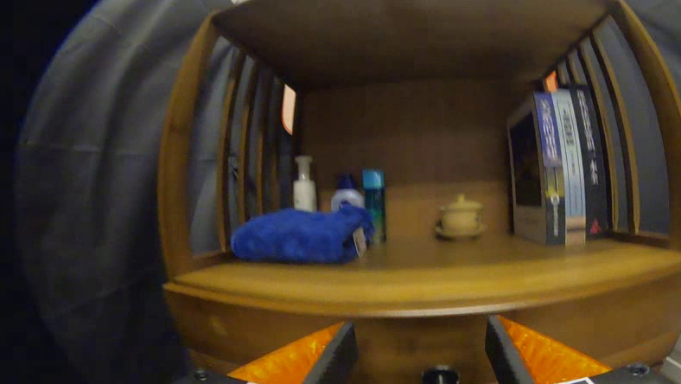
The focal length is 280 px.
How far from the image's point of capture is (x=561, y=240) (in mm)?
315

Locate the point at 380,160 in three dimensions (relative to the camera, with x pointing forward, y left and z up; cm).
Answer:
(61.8, -8.6, 8.0)

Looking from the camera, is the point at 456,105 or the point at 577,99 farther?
the point at 456,105

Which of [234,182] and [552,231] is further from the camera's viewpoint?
[234,182]

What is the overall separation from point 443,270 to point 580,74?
460 mm

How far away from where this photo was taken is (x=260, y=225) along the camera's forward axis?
1.358ft

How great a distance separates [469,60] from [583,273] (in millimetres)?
495

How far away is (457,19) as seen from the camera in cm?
34.7

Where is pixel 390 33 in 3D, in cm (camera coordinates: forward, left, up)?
(41.3, -6.1, 31.4)

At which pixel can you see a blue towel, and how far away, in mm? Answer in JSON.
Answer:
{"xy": [302, 236], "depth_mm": 375}

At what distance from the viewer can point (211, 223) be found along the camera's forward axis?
40.4cm

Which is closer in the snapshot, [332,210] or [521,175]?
[521,175]

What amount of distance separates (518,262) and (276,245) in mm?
316

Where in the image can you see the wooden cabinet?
(639, 305)

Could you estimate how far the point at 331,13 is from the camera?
0.359m

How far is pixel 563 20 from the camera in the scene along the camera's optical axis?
265mm

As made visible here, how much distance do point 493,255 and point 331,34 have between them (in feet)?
1.570

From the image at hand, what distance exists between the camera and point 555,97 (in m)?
0.323

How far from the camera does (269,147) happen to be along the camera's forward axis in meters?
0.544
